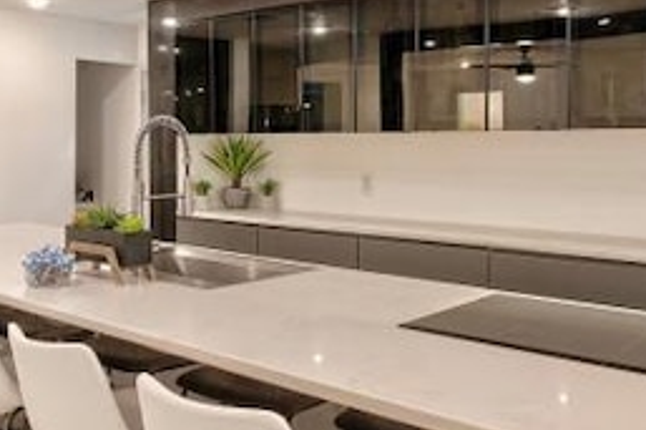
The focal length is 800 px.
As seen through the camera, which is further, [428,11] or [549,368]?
[428,11]

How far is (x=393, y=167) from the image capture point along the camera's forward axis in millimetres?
4822

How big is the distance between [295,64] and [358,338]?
3.13 meters

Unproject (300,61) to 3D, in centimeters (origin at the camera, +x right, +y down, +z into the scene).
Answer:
(-14, -92, 472)

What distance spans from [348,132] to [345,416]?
2.58m

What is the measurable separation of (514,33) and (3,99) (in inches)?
144

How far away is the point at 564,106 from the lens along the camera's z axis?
3622mm

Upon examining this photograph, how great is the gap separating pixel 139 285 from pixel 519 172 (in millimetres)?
2456

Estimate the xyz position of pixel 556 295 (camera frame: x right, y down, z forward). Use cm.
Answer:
(99, 34, 356)

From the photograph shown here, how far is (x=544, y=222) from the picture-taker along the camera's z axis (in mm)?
4215

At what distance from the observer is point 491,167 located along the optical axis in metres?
4.41

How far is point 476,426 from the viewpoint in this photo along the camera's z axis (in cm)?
133

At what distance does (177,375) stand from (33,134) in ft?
12.2

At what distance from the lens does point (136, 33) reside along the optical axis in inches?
256

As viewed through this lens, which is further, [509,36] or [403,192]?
[403,192]

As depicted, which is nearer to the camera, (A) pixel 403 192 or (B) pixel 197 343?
(B) pixel 197 343

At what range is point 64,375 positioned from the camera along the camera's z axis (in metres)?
1.80

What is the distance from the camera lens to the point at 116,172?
22.9ft

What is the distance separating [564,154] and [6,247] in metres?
2.73

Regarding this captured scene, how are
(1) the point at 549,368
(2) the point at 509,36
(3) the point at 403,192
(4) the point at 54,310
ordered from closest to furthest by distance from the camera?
(1) the point at 549,368, (4) the point at 54,310, (2) the point at 509,36, (3) the point at 403,192

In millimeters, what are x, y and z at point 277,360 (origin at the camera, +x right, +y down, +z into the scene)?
(-97, 296, 1659)

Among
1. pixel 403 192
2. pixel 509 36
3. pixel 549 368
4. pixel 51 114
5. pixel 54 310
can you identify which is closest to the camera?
pixel 549 368

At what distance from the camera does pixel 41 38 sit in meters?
5.76
